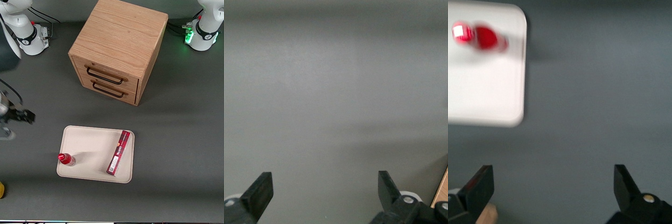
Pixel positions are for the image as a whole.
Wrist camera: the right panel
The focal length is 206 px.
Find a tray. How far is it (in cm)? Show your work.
Position in the image: (455, 92)
Edges: (454, 123), (460, 0)
Apparent span = sqrt((460 - 454)**2 + (123 - 0)**2) = 123 px
Physical span ~ 28.2 cm
Distance from the camera = focal length * physical span / apparent span = 206 * 28.2 / 123 = 47.2 cm
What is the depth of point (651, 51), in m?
0.490
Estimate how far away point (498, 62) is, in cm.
47.2
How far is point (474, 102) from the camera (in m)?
0.482
